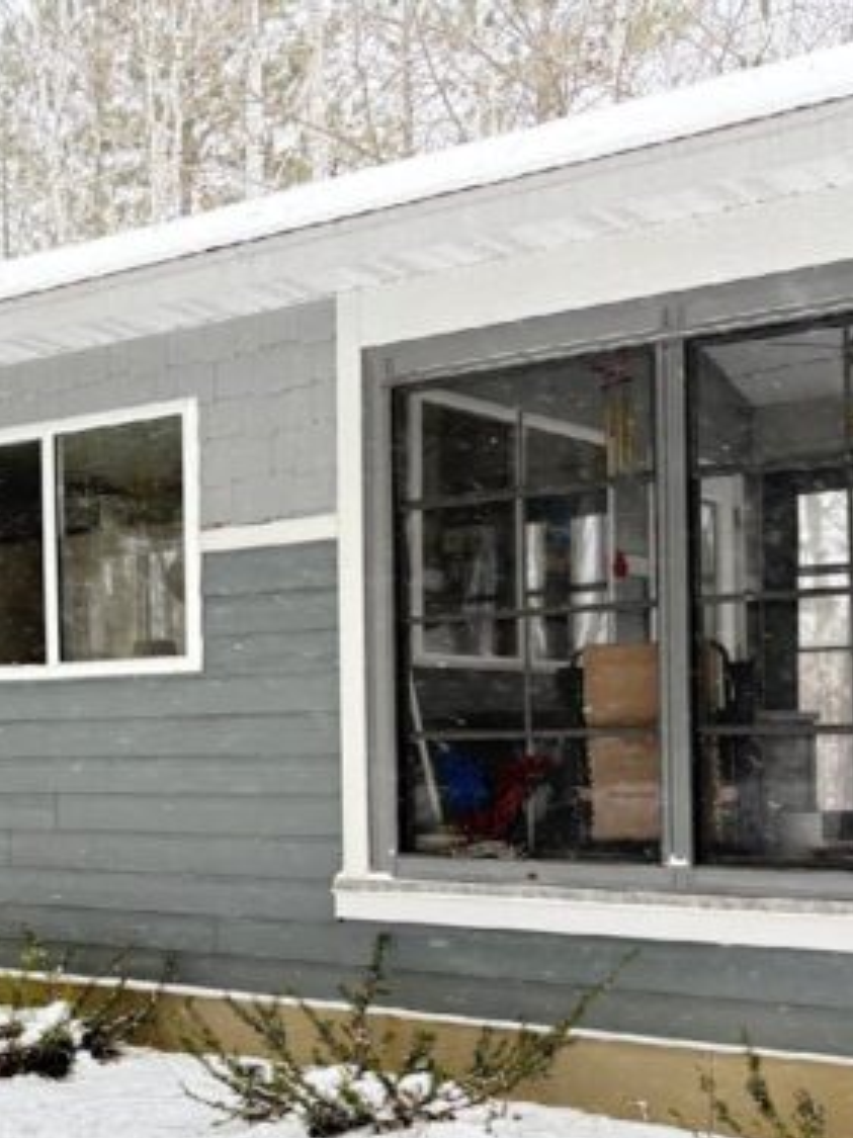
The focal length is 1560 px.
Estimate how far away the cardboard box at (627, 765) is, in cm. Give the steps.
Opposite edges: (587, 761), (660, 761)
Actual size ≈ 21.0 cm
Apparent size = 660 − 587 = 73 px
Distance from the camera = focal length × actual size ÷ apparent size = 1560 × 21.0 ÷ 73 = 448.8 cm
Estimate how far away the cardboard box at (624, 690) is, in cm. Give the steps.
Opposite edges: (619, 642), (619, 727)
Actual size ≈ 24.5 cm
Apparent size = 727 − 642 = 85 px
Distance from the camera = focal length × actual size ÷ apparent size = 1560 × 24.5 ÷ 85 = 449.6 cm
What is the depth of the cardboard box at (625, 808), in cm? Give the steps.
Opposite edges: (590, 812), (661, 812)
Actual size ≈ 20.5 cm
Apparent size = 661 − 590 = 71 px
Distance from the camera = focal length × actual size ÷ apparent size = 1560 × 20.5 ÷ 71 = 450.4 cm
